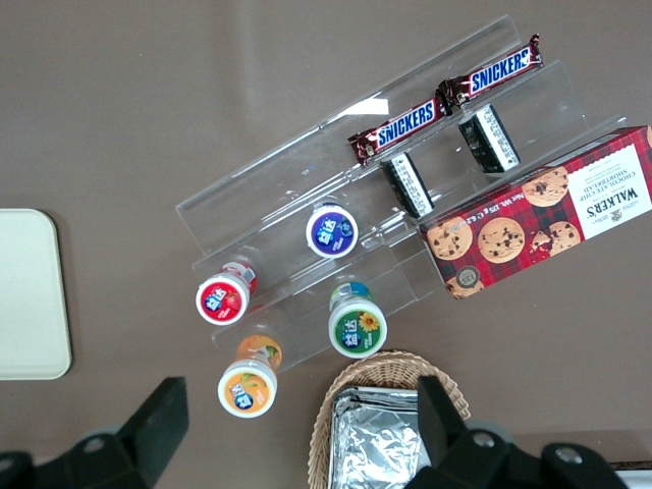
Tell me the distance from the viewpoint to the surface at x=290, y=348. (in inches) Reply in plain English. The distance between the lens and the surface at x=290, y=348 is 21.2 inches.
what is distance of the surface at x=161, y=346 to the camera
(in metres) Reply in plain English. From the viewpoint of this photo, the surface at x=161, y=346 is 0.606 metres away.
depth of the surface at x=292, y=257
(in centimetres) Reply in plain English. The range from the camera to the surface at x=292, y=257 is 58.1 centimetres.
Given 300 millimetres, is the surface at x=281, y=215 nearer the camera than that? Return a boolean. False
